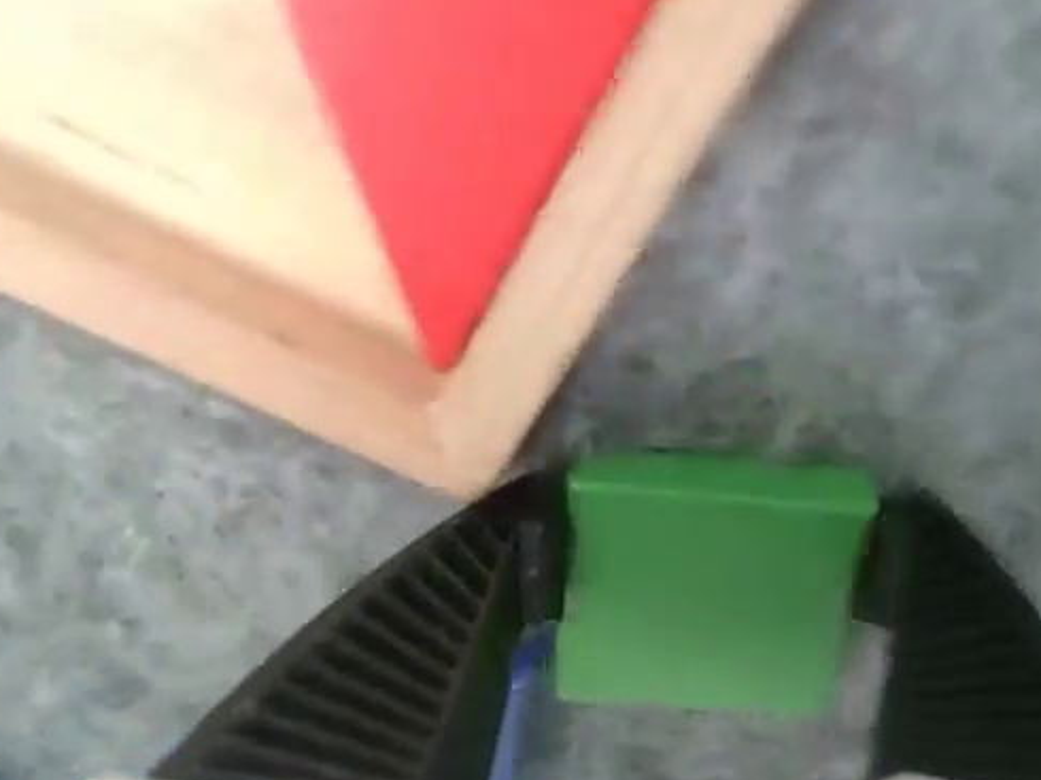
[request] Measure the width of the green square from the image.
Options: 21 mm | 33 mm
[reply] 33 mm
